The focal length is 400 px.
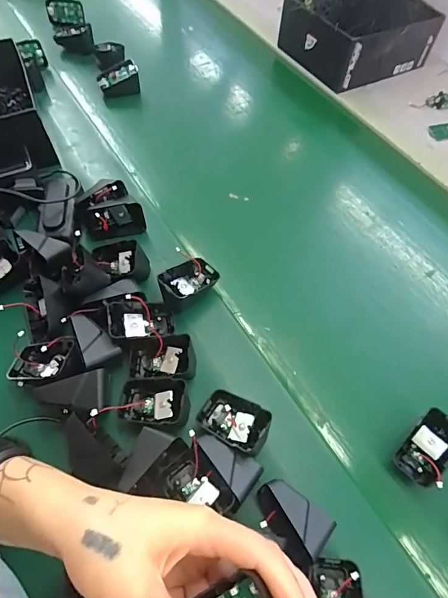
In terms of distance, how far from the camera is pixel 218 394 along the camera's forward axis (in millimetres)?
394

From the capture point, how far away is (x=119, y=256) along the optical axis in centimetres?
48.3

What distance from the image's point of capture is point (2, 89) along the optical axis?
24.20 inches

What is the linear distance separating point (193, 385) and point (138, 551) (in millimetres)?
225

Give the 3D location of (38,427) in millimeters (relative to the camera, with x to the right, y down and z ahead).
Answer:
(-185, 130, 401)

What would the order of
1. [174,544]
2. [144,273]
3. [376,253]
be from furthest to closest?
[376,253], [144,273], [174,544]

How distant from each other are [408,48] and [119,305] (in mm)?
721

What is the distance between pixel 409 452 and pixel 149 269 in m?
0.347

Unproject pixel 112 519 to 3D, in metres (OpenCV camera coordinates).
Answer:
(-0.061, 0.122, 0.216)

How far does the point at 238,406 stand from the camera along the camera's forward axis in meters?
0.386

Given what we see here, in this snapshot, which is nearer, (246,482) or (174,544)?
(174,544)

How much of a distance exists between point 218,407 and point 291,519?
4.97 inches

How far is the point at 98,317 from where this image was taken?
440 millimetres

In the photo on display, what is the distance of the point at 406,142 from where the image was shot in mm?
662

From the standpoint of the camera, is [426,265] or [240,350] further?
[426,265]

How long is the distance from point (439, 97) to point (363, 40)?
175 millimetres

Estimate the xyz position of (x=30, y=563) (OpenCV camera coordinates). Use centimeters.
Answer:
(-16.5, 22.6, 33.7)

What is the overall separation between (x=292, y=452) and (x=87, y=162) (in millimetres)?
483

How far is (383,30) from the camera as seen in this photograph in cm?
68.6

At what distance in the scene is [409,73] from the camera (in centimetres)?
78.3

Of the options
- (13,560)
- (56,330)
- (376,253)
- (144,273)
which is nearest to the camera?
(13,560)

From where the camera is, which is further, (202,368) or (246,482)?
(202,368)

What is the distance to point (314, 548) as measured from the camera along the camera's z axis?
1.000 feet
